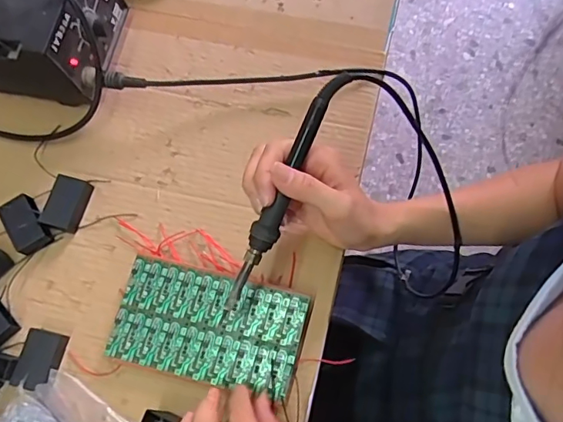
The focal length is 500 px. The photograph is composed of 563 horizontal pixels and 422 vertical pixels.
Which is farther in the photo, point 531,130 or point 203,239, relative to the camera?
point 531,130

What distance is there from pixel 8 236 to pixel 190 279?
0.562 ft

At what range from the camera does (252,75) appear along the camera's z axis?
51.3 centimetres

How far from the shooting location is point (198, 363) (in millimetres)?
422

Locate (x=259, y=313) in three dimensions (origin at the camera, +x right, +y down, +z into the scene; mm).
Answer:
(-19, 87, 427)

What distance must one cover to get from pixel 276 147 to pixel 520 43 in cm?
121.4

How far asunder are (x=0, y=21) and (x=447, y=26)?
1177 millimetres

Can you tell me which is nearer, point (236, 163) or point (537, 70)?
point (236, 163)

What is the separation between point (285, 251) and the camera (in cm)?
45.7

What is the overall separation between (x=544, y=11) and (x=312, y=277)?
1286mm

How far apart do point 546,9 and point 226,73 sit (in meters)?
1.209

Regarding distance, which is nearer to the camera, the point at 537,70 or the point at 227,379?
the point at 227,379

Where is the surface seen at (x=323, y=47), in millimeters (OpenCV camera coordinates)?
(43, -165, 514)

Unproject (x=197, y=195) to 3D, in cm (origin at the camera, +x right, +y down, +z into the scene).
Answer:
(-7.9, -1.4, 48.1)

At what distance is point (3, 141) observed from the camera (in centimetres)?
50.8

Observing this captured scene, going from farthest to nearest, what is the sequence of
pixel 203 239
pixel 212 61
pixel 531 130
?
1. pixel 531 130
2. pixel 212 61
3. pixel 203 239

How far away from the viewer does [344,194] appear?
1.246ft

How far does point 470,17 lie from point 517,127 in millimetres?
338

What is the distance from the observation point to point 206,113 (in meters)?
0.505

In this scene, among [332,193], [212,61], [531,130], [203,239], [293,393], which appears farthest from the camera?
[531,130]

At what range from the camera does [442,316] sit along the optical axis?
0.506m

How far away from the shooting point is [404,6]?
1.377m

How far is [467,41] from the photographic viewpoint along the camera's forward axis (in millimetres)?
1338
